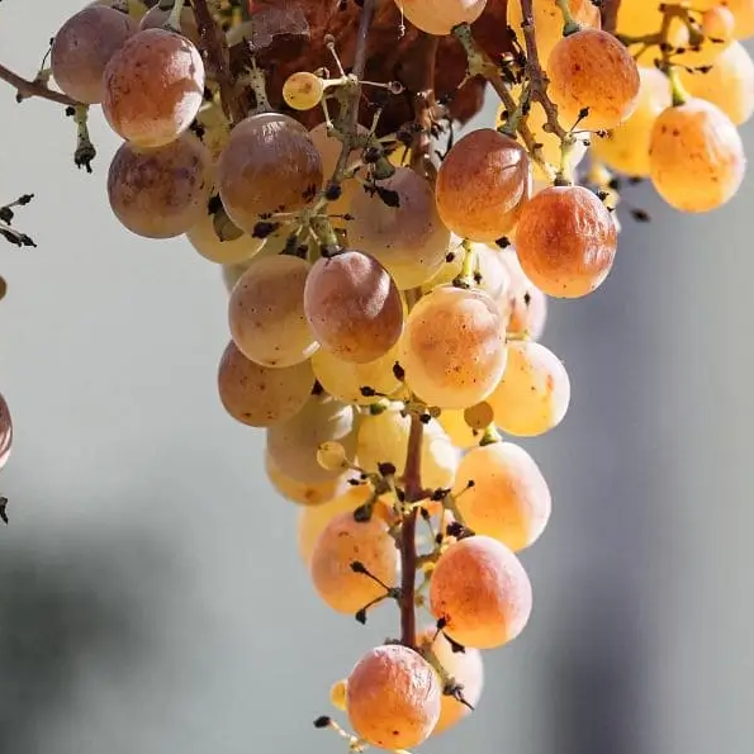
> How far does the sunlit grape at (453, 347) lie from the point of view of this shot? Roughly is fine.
Approximately 30 centimetres.
